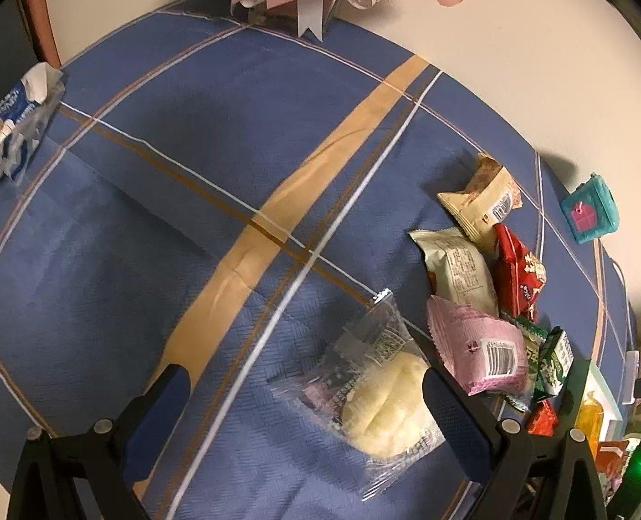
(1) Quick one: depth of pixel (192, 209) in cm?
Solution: 16.1 cm.
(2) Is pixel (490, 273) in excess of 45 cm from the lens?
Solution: No.
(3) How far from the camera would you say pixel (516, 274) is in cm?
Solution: 16.8 cm.
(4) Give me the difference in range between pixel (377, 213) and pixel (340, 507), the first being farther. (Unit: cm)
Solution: 7.2 cm.
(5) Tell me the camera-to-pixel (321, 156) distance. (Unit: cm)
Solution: 19.9 cm.
